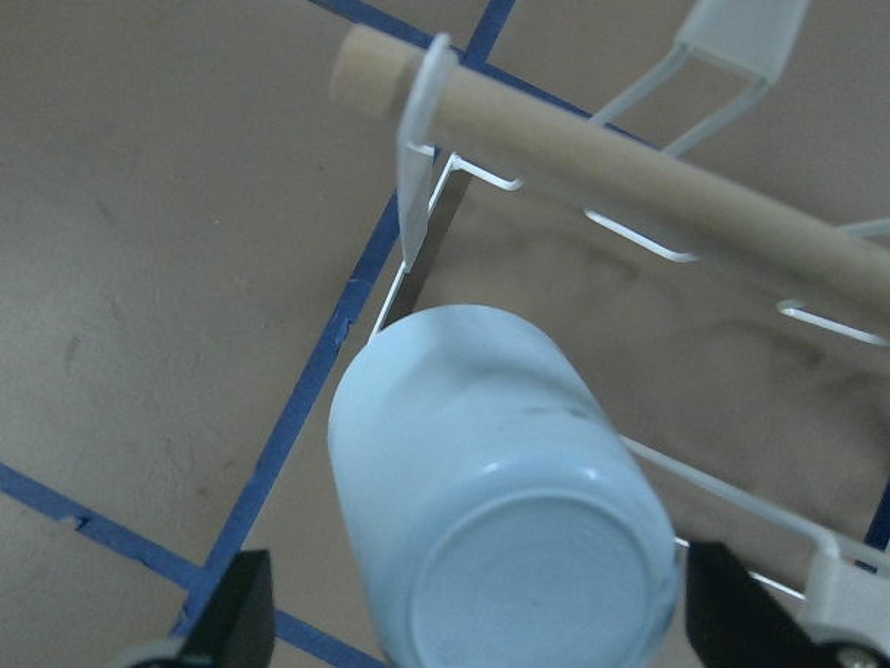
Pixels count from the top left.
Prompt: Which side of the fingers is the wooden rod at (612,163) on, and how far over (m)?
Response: 0.019 metres to the right or so.

